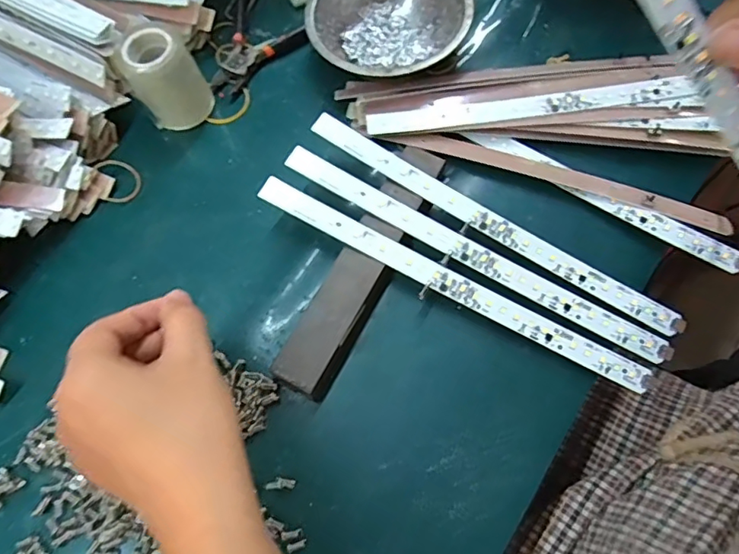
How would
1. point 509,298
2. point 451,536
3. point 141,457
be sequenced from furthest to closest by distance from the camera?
point 509,298 → point 451,536 → point 141,457

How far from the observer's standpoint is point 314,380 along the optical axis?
32.7 cm

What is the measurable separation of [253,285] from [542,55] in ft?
0.99

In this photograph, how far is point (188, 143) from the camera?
1.394 ft

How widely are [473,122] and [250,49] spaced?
0.20 metres

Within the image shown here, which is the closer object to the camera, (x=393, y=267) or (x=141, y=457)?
(x=141, y=457)

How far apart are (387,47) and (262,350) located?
0.27 meters

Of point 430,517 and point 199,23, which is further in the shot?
point 199,23

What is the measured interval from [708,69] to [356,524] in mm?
301

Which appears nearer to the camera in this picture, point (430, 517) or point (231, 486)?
point (231, 486)

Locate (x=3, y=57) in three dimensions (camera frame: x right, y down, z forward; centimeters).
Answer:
(-28.1, -16.9, 41.1)

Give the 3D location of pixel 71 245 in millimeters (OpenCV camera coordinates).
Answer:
(-221, -24, 396)

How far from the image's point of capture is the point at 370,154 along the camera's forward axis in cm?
37.5

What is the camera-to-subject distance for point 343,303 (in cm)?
34.5

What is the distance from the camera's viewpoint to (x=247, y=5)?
47.0 cm

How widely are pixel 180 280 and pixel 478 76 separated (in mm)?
277

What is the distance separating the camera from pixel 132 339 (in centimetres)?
28.5

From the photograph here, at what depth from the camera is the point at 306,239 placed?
38.4cm

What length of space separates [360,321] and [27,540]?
0.784 feet

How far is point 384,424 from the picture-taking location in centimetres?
33.5

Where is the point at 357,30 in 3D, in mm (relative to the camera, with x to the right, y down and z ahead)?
(-10, -210, 443)

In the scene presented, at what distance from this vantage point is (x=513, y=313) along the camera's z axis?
1.117 feet

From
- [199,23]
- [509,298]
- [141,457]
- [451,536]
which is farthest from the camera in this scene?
[199,23]
